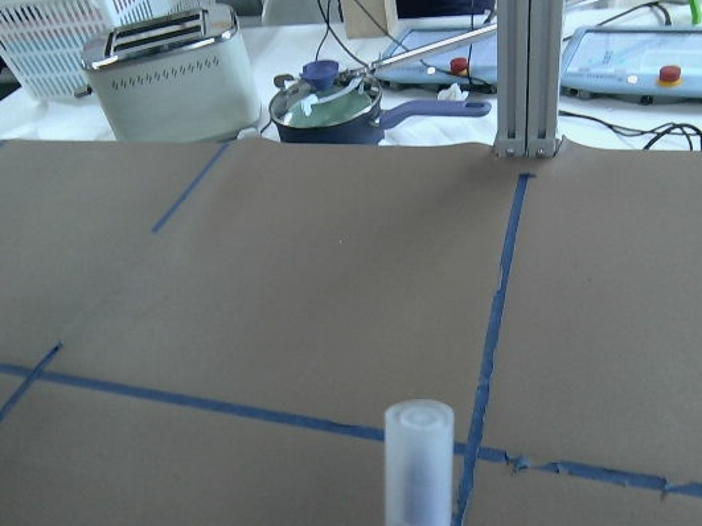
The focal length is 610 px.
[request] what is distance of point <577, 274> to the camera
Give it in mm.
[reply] I'd estimate 539 mm.
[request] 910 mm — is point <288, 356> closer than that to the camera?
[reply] Yes
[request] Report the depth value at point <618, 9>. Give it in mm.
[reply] It's roughly 1142 mm from the lens.
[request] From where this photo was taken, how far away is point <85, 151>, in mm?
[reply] I'd estimate 897 mm.
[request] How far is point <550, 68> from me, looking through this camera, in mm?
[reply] 604 mm.
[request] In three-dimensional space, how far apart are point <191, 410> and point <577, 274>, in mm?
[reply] 352 mm or so.
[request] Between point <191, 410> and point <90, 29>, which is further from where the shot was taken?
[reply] Probably point <90, 29>.
